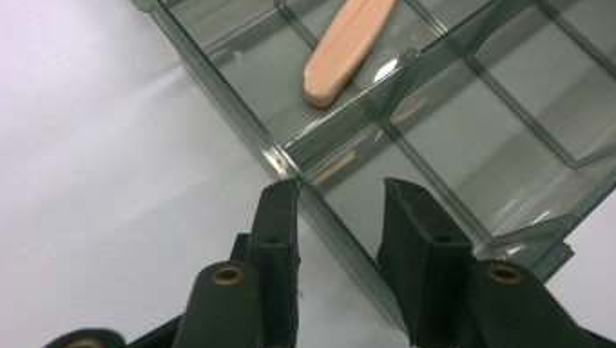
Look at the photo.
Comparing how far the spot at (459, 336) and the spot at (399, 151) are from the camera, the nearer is the spot at (459, 336).
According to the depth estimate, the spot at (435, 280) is 3 inches from the camera.
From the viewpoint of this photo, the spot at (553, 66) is 7 inches away.
